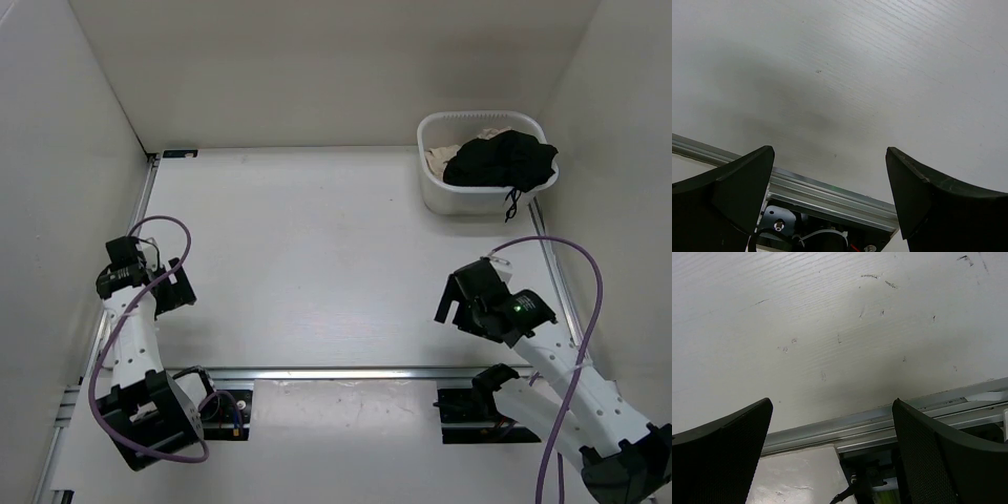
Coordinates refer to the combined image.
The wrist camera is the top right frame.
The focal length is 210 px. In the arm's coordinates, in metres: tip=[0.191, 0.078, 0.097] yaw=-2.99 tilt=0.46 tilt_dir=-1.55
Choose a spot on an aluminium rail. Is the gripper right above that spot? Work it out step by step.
Aluminium rail: pixel (829, 192)
Where the gripper would land: (826, 110)
Error right in the image ≈ 0.002 m
Error up in the image ≈ -0.122 m
Image right, in the arm's axes = (cos(yaw), sin(yaw)) = (cos(-2.99), sin(-2.99)) = (-0.989, -0.151)
Image up, in the arm's axes = (-sin(yaw), cos(yaw)) = (0.151, -0.989)
Move = error right * image right + error up * image up = 0.002 * (-0.989, -0.151) + (-0.122) * (0.151, -0.989) = (-0.020, 0.120) m
New position = tip + move = (0.191, 0.078) + (-0.020, 0.120) = (0.171, 0.198) m
Length of the move = sqrt((-0.020)^2 + 0.120^2) = 0.122 m
Lined up (within 0.02 m)? 0.122 >= 0.02, so no
